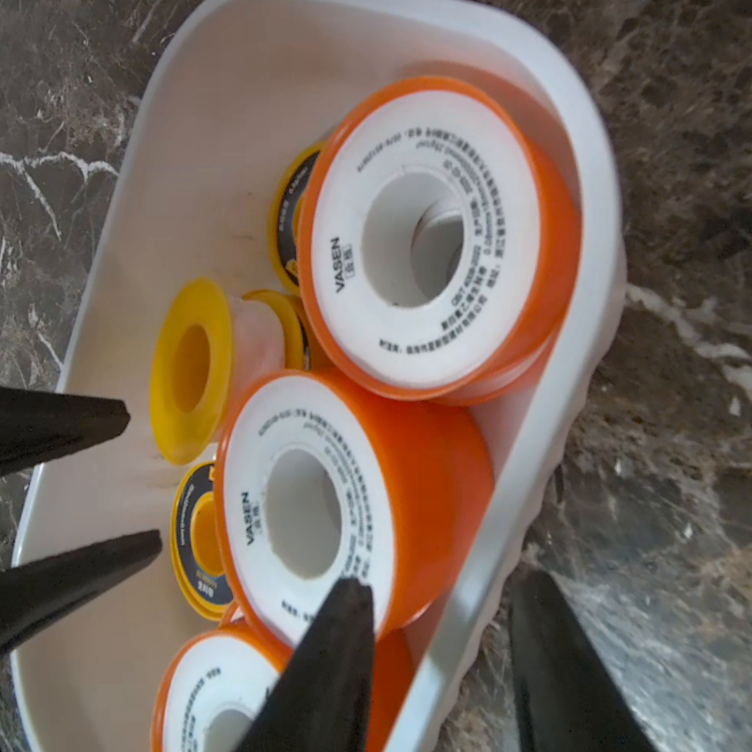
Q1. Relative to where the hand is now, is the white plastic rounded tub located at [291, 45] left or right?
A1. left

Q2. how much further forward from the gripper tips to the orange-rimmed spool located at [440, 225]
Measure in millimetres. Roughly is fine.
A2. approximately 67mm

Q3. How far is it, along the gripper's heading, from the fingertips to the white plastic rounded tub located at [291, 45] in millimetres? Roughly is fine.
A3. approximately 112mm

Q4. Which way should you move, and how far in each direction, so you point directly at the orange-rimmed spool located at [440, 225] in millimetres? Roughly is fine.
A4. 1mm left / 45mm up

